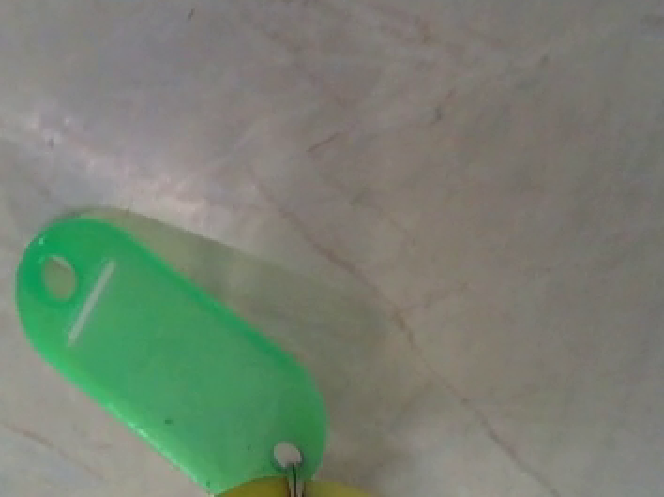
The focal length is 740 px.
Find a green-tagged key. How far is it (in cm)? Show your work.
Position in the image: (162, 353)
Endpoints: (28, 246), (312, 473)
Size in the image = √((312 - 28)² + (473 - 246)²) = 364 px
Actual size ≈ 5.2 cm
Depth = focal length · actual size / size in the image = 740 · 5.2 / 364 = 10.6 cm
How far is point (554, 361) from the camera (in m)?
0.10
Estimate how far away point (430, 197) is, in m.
0.09
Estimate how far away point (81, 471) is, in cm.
12.0
